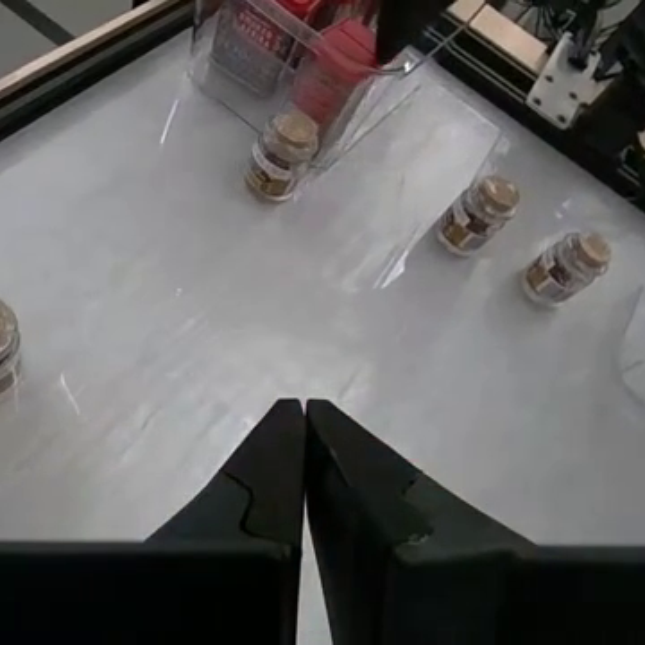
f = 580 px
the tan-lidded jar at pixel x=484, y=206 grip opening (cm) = 4.0
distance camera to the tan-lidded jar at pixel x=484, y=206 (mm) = 436
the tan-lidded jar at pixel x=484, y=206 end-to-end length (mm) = 66
